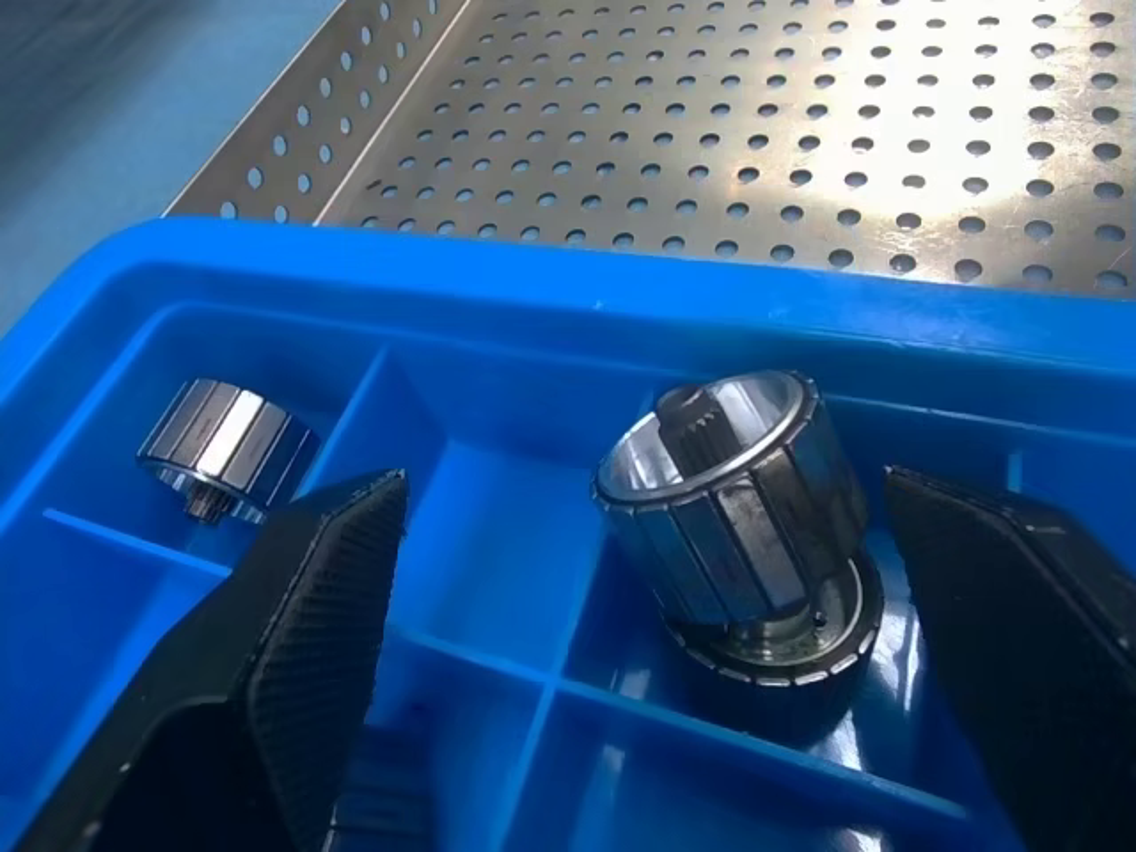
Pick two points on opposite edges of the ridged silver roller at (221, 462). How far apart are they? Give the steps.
Real size ~ 3.0 cm
Edge pixels: (190, 515), (261, 396)
Size in pixels = sqrt((261 - 190)**2 + (515 - 396)**2) = 139 px
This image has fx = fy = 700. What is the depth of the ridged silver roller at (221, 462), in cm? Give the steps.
Distance from the camera = focal length * real size / size in pixels = 700 * 3.0 / 139 = 15.1 cm
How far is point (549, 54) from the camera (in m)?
0.26
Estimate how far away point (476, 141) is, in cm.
23.8
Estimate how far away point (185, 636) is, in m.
0.06
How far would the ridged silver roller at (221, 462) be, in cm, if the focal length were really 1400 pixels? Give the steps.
Distance from the camera = focal length * real size / size in pixels = 1400 * 3.0 / 139 = 30.2 cm
